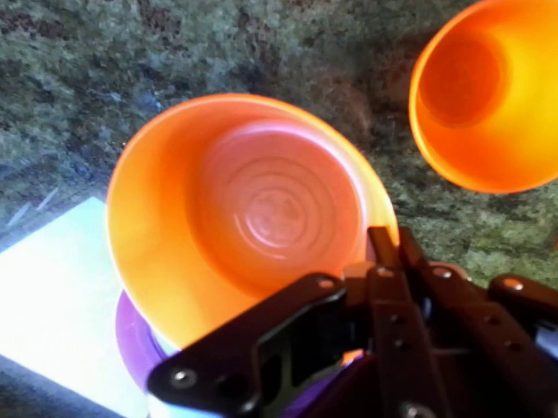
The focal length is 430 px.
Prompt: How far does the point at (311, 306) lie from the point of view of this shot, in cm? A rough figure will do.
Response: The camera is 11 centimetres from the point at (311, 306).

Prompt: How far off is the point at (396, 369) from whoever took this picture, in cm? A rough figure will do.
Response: Looks like 8 centimetres.

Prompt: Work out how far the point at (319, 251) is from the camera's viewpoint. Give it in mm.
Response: About 201 millimetres.

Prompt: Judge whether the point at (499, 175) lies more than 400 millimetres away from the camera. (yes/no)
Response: No

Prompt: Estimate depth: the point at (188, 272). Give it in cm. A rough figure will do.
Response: About 20 centimetres.

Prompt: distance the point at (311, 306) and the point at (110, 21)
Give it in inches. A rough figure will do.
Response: Around 9 inches, point to point.

